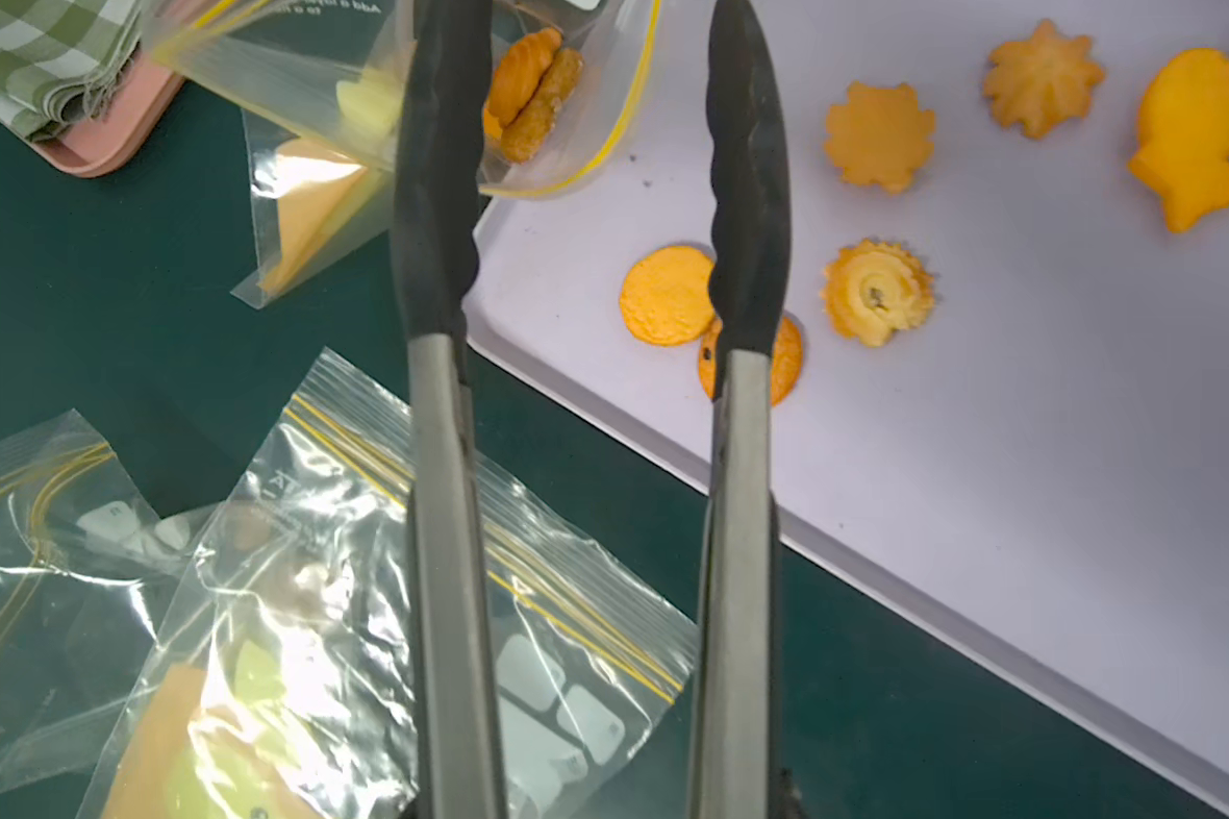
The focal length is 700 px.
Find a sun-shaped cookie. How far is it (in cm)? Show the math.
Position in the image: (876, 126)
Endpoints: (828, 134), (932, 140)
Size in pixels = √((932 - 828)² + (140 - 134)²) = 104 px
Physical size ≈ 4.1 cm
Depth = focal length · physical size / size in pixels = 700 · 4.1 / 104 = 27.6 cm
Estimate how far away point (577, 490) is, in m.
0.30
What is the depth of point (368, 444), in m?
0.27
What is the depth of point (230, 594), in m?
0.28
